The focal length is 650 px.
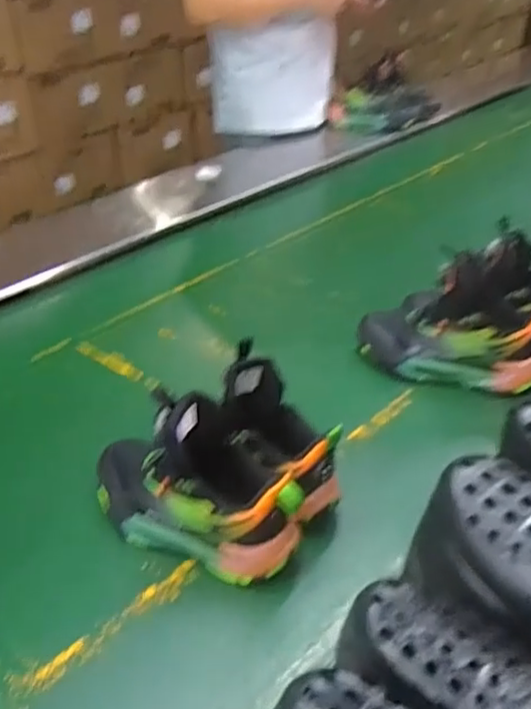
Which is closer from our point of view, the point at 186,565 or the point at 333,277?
the point at 186,565

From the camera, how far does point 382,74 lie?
6.037ft

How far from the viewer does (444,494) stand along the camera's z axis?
0.497m

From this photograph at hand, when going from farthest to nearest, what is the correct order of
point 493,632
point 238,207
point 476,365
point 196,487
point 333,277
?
point 238,207 → point 333,277 → point 476,365 → point 196,487 → point 493,632

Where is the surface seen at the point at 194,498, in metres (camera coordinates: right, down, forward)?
(-0.066, 0.134, 0.592)

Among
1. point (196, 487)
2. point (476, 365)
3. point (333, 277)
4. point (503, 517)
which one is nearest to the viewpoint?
point (503, 517)

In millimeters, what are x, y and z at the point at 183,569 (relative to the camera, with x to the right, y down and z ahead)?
(-81, 211, 618)

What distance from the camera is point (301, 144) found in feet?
6.204

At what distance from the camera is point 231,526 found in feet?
1.902

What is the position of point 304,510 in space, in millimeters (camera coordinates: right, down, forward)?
(38, 154, 636)

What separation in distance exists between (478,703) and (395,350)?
581 millimetres

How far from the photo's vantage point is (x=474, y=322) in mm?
829

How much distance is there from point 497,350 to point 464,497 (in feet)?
1.320

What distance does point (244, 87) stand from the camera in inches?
68.97

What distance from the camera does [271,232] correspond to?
1.489m

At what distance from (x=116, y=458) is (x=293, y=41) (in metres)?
1.411

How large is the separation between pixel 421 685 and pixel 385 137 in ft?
5.303

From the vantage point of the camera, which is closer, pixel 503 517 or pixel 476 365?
pixel 503 517

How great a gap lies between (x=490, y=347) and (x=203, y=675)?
517 millimetres

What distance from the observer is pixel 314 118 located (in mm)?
1873

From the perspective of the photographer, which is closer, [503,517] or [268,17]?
[503,517]

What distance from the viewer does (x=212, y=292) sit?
1.132 metres

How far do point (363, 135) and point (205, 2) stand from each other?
1.787ft
